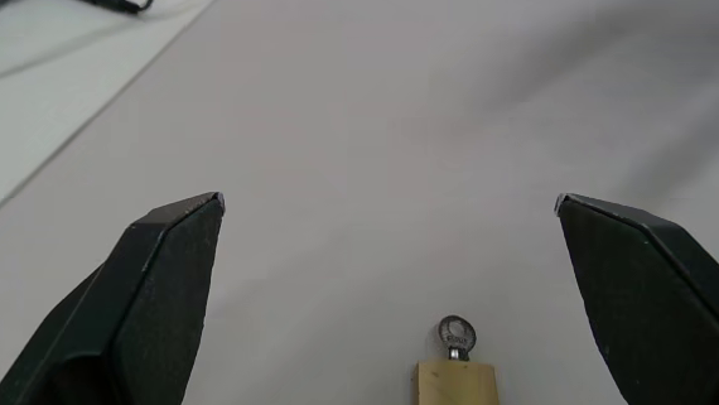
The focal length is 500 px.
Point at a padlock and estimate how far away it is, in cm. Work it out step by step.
Position in the image: (454, 389)
Edge pixels: (415, 395), (497, 395)
Apparent size = 497 - 415 = 82 px
Actual size ~ 2.3 cm
Distance = focal length * actual size / apparent size = 500 * 2.3 / 82 = 14.0 cm
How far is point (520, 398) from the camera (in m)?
0.142
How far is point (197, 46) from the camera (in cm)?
26.0
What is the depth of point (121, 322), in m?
0.061
